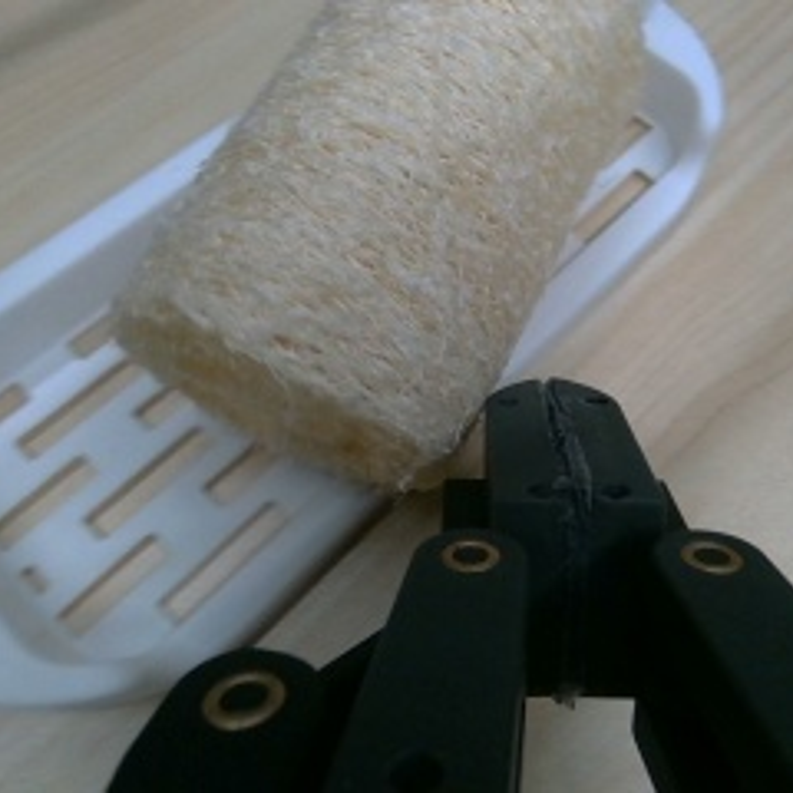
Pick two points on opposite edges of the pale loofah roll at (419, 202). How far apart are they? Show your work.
True size ≈ 4.4 cm
Edges: (259, 101), (543, 281)
Size in pixels = √((543 - 259)² + (281 - 101)²) = 336 px
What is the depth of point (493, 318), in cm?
9.9
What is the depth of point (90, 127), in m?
0.141
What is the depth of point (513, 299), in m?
0.102
